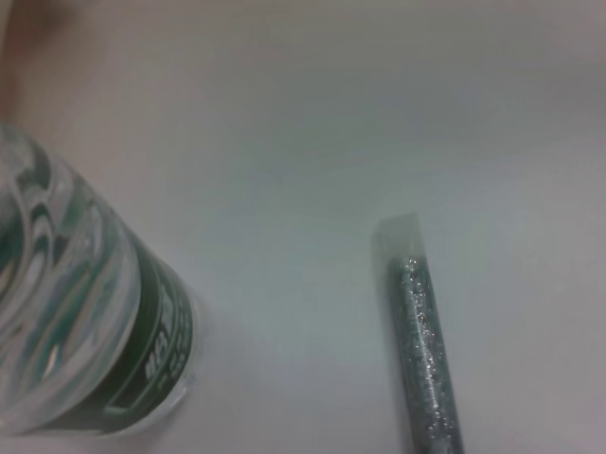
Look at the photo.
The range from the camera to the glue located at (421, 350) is 194 millimetres.
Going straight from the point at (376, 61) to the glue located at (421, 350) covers 121 millimetres.
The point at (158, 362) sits 155 millimetres from the camera.
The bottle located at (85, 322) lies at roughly 111 millimetres from the camera.
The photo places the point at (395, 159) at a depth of 227 millimetres.
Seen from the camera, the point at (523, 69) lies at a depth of 236 millimetres.
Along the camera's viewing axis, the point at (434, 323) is 197 millimetres out.
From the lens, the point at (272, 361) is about 205 millimetres away.
